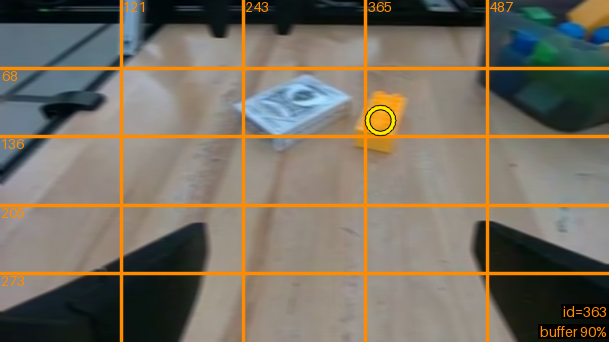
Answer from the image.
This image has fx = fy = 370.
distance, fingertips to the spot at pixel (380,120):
23.0 centimetres
